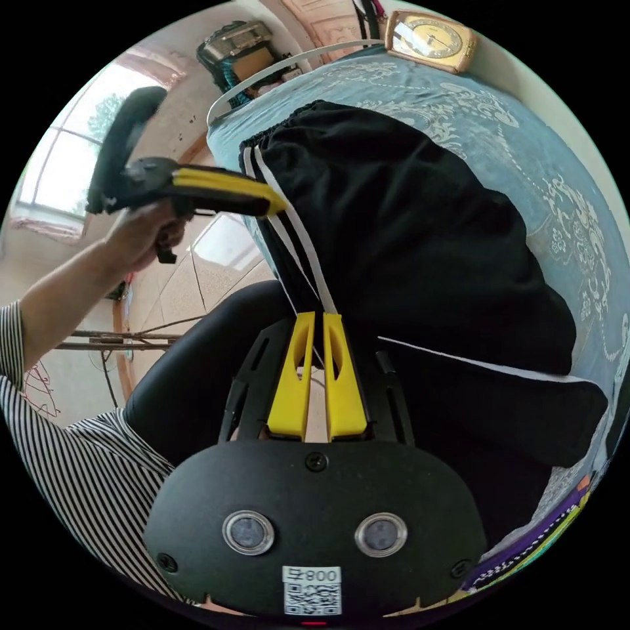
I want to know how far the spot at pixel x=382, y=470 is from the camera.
roughly 4.2 cm
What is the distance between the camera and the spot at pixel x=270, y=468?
roughly 4.2 cm
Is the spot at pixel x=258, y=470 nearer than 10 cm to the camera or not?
yes
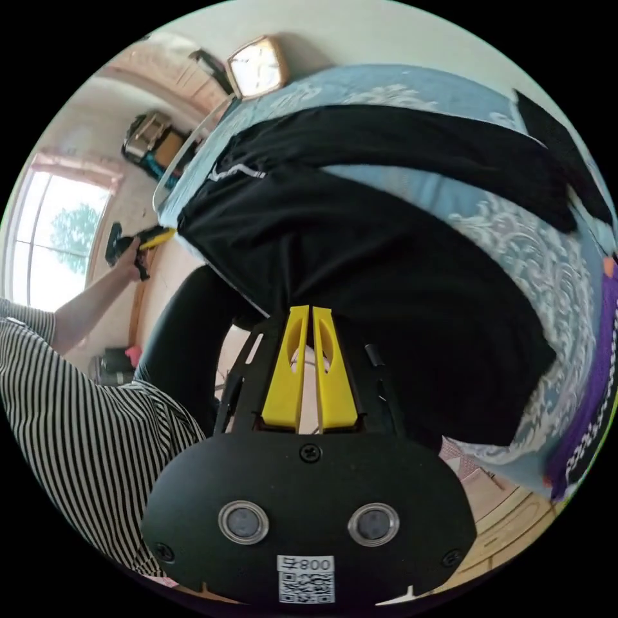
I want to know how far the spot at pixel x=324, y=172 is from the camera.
roughly 29.6 cm
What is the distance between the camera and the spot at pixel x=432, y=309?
roughly 20.8 cm
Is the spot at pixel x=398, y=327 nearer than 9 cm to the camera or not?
no
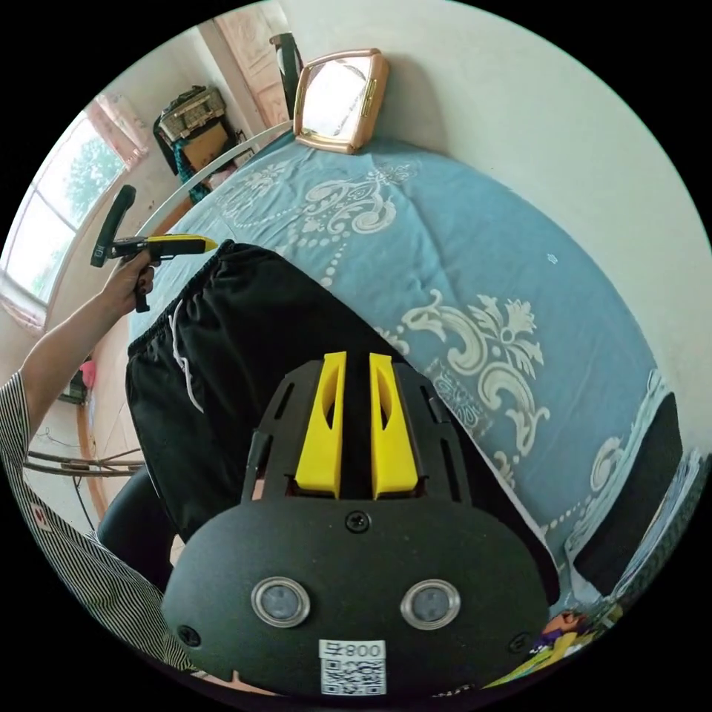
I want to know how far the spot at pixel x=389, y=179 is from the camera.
roughly 33.1 cm
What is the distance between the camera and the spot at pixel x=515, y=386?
roughly 21.4 cm
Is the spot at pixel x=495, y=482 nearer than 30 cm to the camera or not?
yes
